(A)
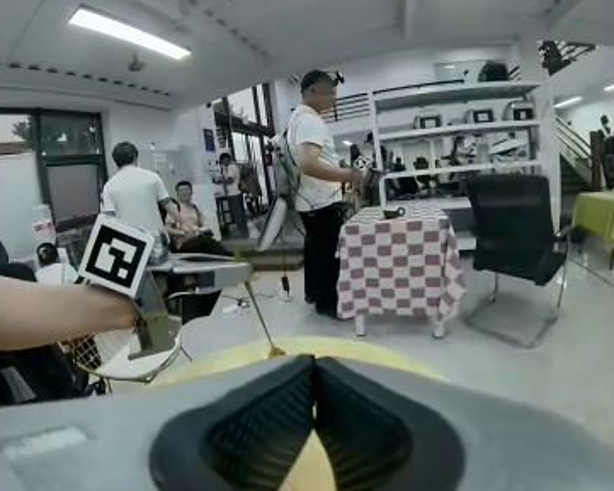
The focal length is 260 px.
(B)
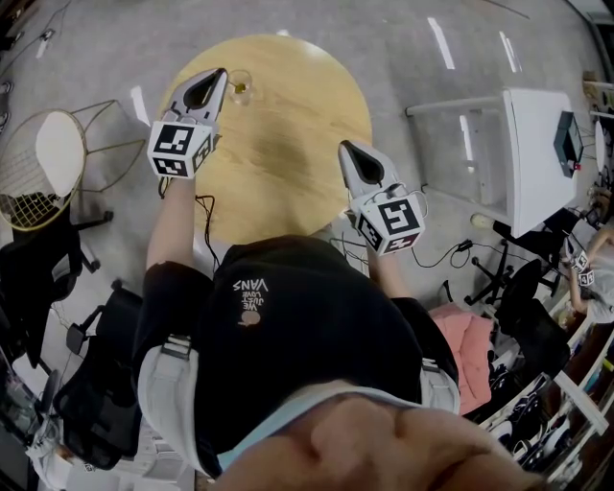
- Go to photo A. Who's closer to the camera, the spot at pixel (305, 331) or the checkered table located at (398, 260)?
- The checkered table located at (398, 260).
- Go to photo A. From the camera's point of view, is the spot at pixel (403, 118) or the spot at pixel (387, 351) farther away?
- The spot at pixel (403, 118).
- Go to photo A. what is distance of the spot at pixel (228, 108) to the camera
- 540cm.
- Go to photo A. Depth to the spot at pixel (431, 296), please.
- 145cm.
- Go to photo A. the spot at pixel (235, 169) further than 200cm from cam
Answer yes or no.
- Yes.
